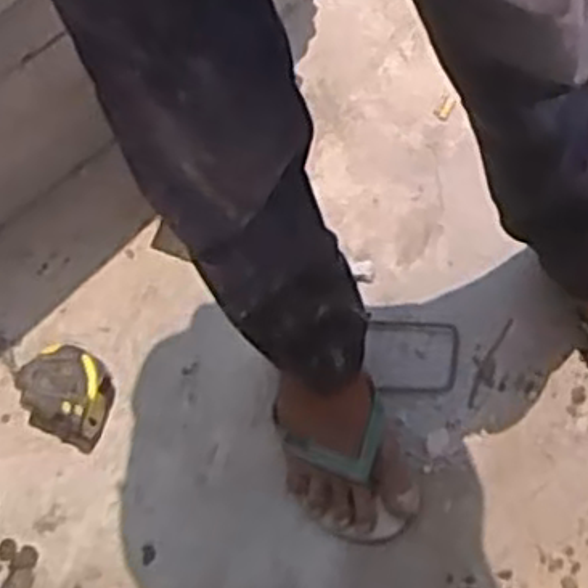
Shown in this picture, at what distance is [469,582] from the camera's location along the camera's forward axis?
986mm

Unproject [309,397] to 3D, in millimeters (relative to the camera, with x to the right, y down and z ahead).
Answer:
(18, 102, 1044)

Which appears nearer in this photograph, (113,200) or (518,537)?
(518,537)

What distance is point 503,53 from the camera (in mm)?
717

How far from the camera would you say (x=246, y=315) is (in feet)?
2.762

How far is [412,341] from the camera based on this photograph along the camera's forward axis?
42.68 inches

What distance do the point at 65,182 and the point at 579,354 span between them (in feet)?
2.049

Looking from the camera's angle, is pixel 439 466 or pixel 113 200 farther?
pixel 113 200

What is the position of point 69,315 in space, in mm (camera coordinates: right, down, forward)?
(-243, 20, 1169)

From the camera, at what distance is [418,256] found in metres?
1.135

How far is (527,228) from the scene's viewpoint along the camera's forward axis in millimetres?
971

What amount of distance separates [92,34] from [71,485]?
59.9 centimetres

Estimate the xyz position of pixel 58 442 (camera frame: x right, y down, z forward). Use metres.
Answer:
(-0.242, 0.151, 1.130)

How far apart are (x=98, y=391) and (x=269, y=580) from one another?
10.07 inches

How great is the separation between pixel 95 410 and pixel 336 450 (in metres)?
0.255

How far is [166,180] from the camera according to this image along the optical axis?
2.367 feet

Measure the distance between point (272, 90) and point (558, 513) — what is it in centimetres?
55.1

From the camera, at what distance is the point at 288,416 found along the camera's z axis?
3.443 feet

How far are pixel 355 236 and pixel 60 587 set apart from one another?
18.01 inches

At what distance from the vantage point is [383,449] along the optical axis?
1.013 metres
